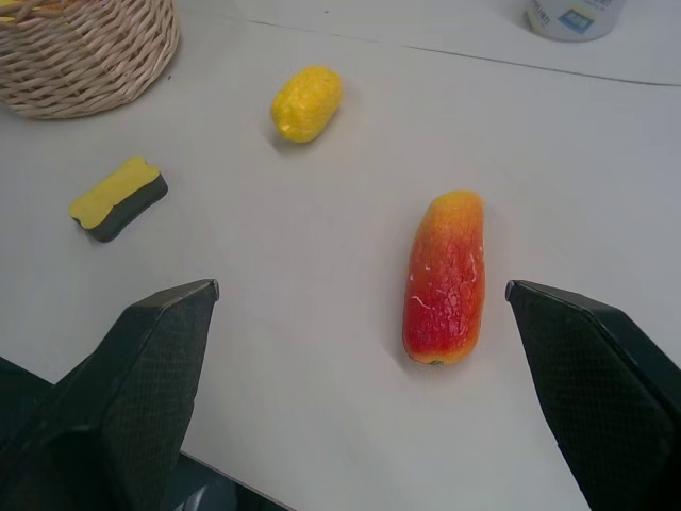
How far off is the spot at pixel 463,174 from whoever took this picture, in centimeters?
32
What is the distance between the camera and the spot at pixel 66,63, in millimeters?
353
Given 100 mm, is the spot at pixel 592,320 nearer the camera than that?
yes
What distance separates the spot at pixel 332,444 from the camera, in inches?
9
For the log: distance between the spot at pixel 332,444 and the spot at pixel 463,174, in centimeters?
22
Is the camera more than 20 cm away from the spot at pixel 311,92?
yes
